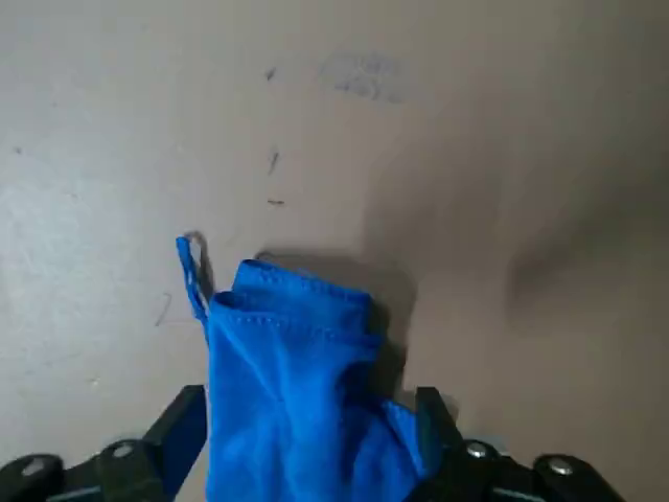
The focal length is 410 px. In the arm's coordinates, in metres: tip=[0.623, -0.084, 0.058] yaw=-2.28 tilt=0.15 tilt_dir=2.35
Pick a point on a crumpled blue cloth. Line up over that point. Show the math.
Crumpled blue cloth: at (303, 375)
Going straight down, the gripper lands at: (316, 367)
Gap right in the picture ~ -0.006 m
Gap up in the picture ~ -0.007 m
Picture right, in the arm's axes = (cos(yaw), sin(yaw)) = (cos(-2.28), sin(-2.28)) = (-0.651, -0.759)
Picture up, in the arm's axes = (-sin(yaw), cos(yaw)) = (0.759, -0.651)
Move = gap right * picture right + gap up * picture up = -0.006 * (-0.651, -0.759) + (-0.007) * (0.759, -0.651) = (-0.001, 0.009) m
New position = tip + move = (0.623, -0.084) + (-0.001, 0.009) = (0.622, -0.075) m
Length of the move = sqrt((-0.001)**2 + 0.009**2) = 0.009 m
Lined up already (within 0.02 m)? 0.009 < 0.02, so yes
